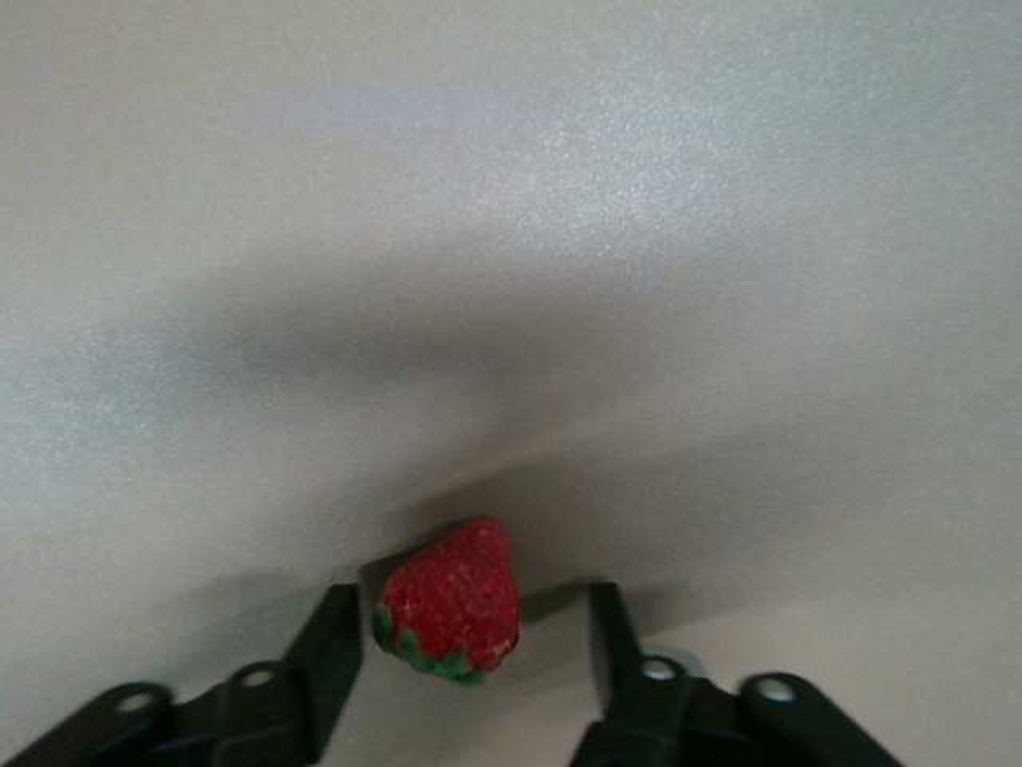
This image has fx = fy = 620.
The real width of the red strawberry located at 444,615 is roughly 3.0 centimeters.
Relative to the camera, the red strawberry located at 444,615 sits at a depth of 13.1 centimeters.
